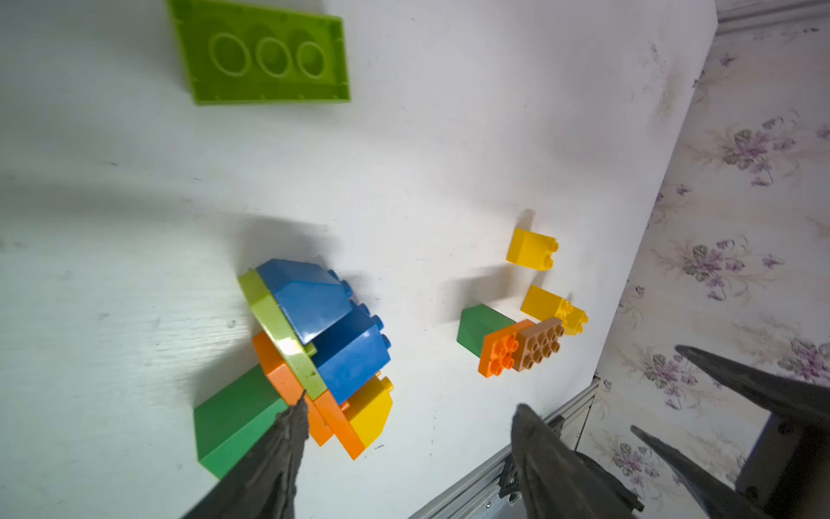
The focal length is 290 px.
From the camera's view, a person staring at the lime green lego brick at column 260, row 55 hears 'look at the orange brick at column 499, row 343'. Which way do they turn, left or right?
Right
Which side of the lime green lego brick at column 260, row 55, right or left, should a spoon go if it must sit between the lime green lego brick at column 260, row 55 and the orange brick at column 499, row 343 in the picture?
Right
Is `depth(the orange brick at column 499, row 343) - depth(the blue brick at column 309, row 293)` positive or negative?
Positive
